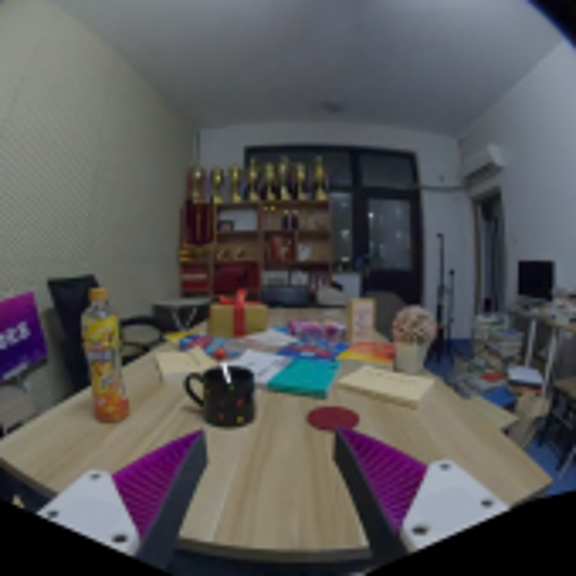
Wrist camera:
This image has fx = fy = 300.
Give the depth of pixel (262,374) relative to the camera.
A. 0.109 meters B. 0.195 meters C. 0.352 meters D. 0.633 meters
D.
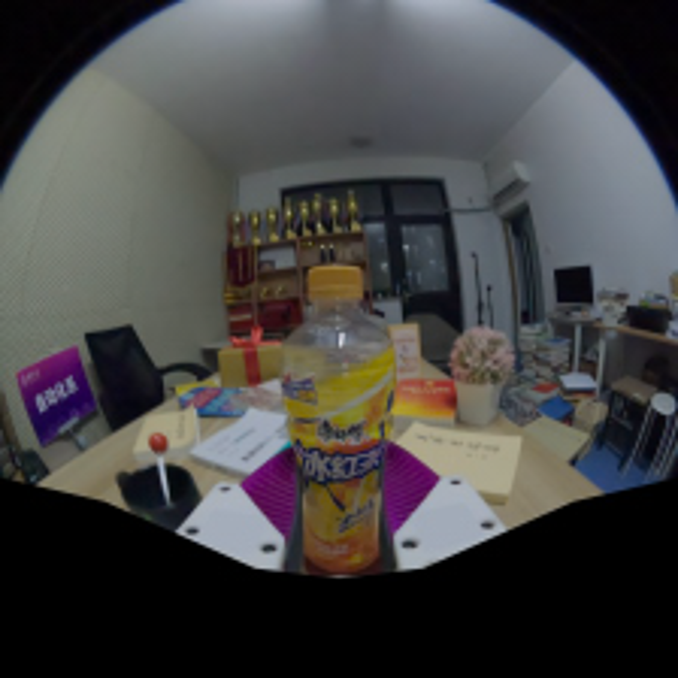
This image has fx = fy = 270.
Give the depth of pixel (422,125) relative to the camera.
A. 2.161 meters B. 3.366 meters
A.
